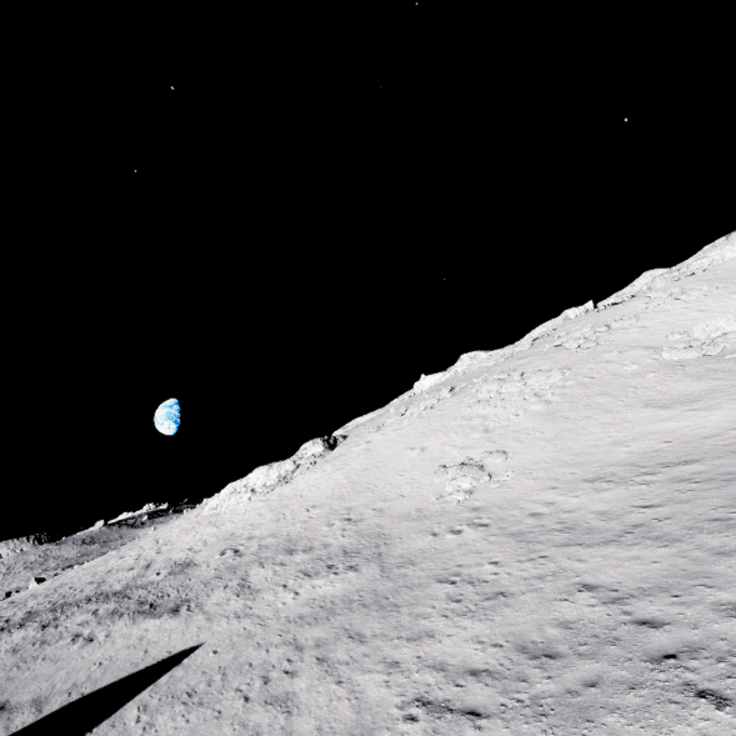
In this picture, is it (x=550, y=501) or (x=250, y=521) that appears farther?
(x=250, y=521)

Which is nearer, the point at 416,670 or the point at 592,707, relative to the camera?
the point at 592,707

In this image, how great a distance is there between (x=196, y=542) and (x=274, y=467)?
358 inches

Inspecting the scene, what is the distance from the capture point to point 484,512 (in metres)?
17.5

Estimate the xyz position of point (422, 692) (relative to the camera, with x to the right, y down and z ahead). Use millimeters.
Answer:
(1224, 7249, 8641)

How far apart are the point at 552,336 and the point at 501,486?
88.3 feet

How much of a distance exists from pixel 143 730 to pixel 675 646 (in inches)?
520

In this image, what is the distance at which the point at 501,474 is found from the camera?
20.6 m

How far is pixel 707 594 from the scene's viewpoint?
27.3 ft

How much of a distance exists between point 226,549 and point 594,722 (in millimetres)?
23816

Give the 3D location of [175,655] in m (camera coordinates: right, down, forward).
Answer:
(-7.04, 10.57, 14.30)

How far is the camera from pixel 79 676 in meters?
14.6

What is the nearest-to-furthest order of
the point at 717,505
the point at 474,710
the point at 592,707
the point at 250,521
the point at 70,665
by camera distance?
the point at 592,707 → the point at 474,710 → the point at 717,505 → the point at 70,665 → the point at 250,521

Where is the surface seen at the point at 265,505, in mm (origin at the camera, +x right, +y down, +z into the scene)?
(-8620, 11709, 33329)

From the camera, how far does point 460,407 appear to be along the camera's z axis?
3336 centimetres

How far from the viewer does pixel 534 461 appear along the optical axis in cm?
2080

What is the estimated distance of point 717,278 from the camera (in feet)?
134

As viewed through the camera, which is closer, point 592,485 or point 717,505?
point 717,505

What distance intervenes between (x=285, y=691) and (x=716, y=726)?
9364 millimetres

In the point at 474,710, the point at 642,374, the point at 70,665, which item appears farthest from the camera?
the point at 642,374

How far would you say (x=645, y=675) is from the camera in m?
6.96

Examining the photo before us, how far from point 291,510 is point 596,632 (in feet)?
76.4

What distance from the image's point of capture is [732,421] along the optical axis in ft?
55.2
